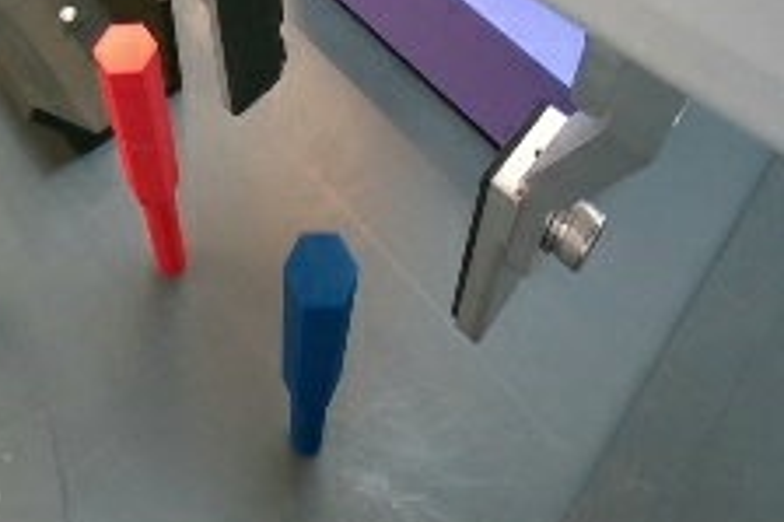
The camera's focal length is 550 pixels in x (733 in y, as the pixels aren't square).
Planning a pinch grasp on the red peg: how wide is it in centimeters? 2.0 cm
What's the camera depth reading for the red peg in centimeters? 21.5 cm
